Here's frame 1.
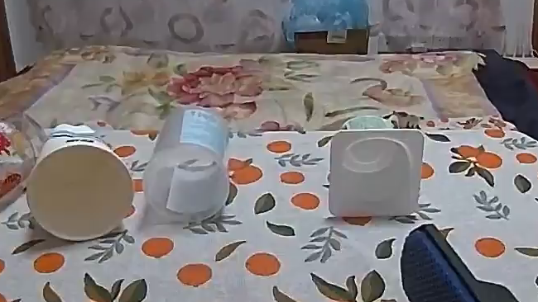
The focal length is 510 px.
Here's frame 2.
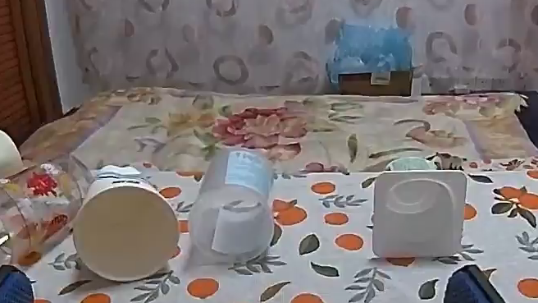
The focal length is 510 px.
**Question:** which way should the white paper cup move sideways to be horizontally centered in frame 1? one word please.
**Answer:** right

